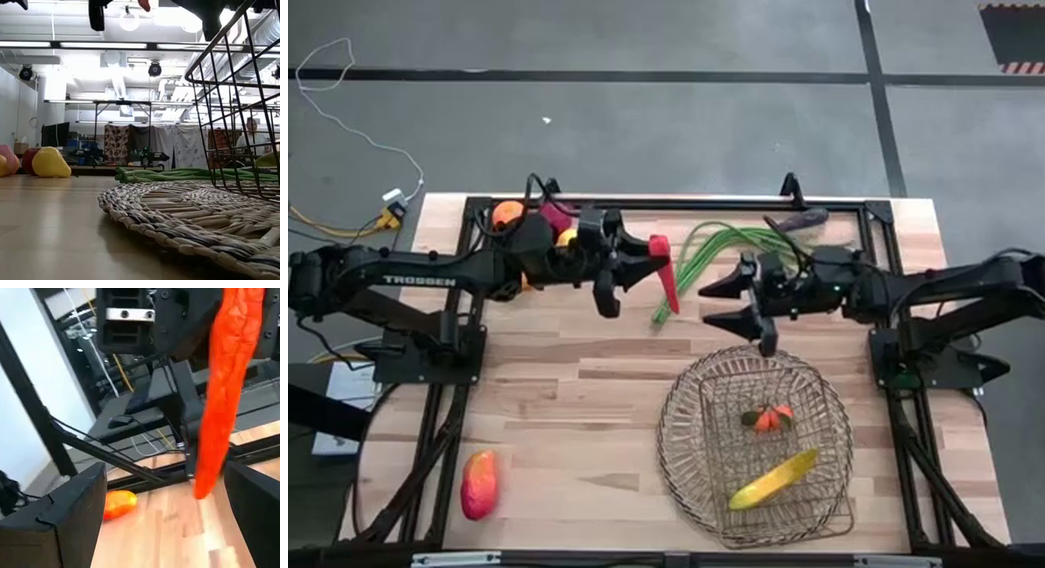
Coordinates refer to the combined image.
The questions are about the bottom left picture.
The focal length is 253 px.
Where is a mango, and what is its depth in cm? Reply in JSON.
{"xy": [118, 503], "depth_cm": 59.6}
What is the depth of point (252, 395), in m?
3.318
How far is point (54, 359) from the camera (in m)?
3.454
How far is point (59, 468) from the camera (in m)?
0.668
